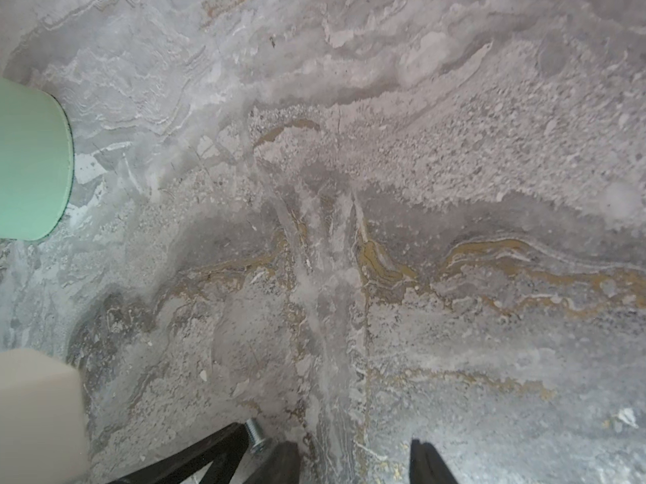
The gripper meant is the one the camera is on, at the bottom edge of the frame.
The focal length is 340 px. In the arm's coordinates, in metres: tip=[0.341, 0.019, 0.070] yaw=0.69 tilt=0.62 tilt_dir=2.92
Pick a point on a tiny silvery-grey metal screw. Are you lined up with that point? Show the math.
Tiny silvery-grey metal screw: at (256, 436)
Where the gripper would land if lowered straight down: (413, 391)
Error right in the image ≈ -0.085 m
Error up in the image ≈ -0.034 m
Image right, in the arm's axes = (cos(yaw), sin(yaw)) = (cos(0.69), sin(0.69)) = (0.771, 0.637)
Image up, in the arm's axes = (-sin(yaw), cos(yaw)) = (-0.637, 0.771)
Move = error right · image right + error up · image up = -0.085 · (0.771, 0.637) + (-0.034) · (-0.637, 0.771) = (-0.044, -0.080) m
Target = tip + move = (0.341, 0.019) + (-0.044, -0.080) = (0.297, -0.061) m
Length of the move = √((-0.044)² + (-0.080)²) = 0.091 m
Lined up (within 0.02 m)? 0.091 ≥ 0.02, so no
